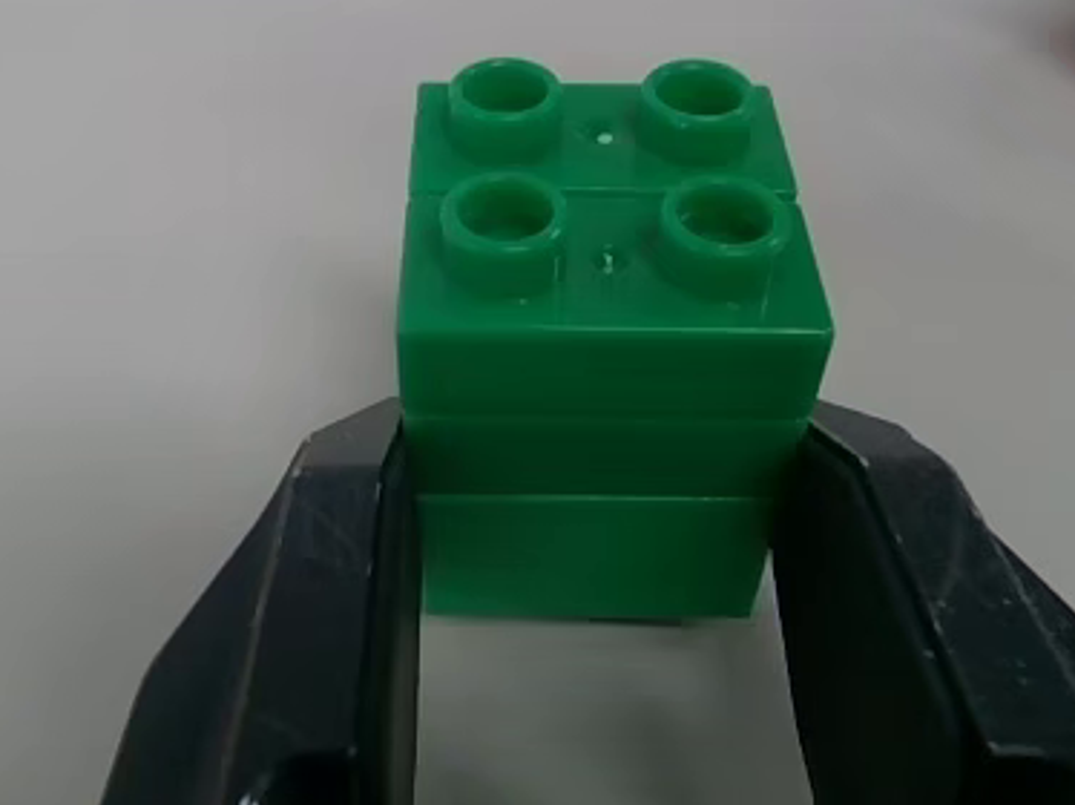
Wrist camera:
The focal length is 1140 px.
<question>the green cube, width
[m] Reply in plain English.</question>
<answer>A gripper closing on the green cube needs an opening of about 0.031 metres.</answer>
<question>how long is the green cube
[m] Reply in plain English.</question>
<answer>In the real world, the longest dimension of the green cube is about 0.047 metres.</answer>
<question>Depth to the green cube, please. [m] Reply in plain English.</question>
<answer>Measured from the camera, the green cube is 0.081 metres away.</answer>
